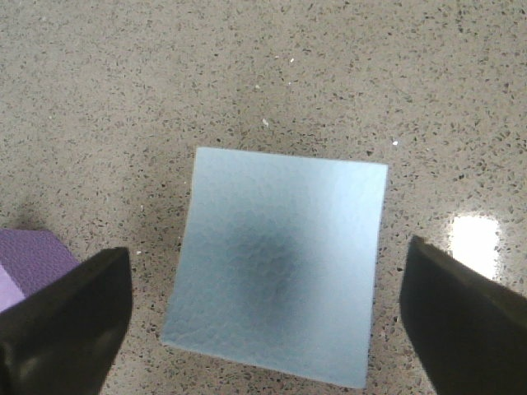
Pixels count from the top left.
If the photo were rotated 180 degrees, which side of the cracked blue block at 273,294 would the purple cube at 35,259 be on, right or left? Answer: right
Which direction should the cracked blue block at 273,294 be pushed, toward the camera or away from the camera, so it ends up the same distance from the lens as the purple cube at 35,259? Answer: away from the camera
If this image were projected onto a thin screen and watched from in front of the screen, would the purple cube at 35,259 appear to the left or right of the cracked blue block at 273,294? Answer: left
